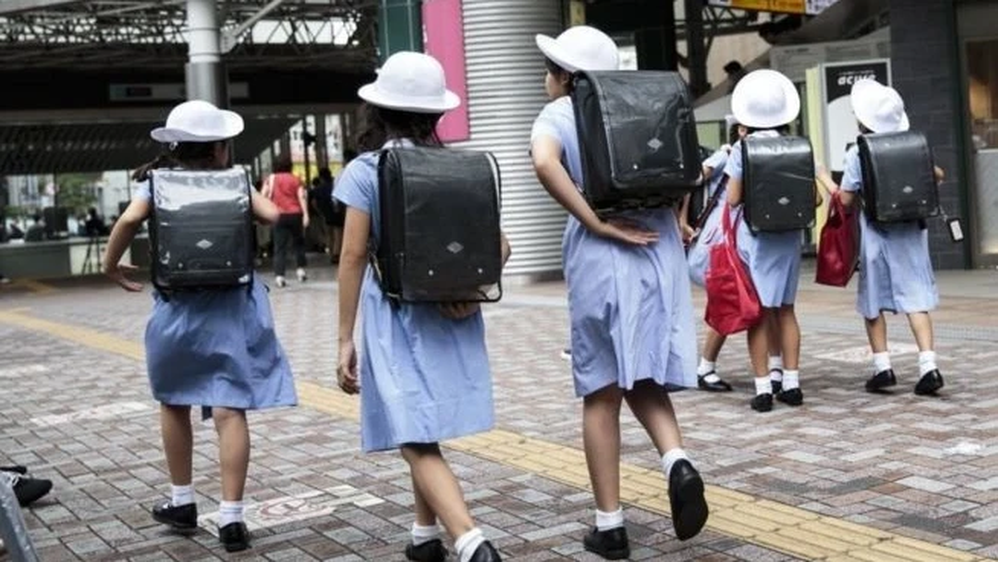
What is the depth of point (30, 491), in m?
5.70
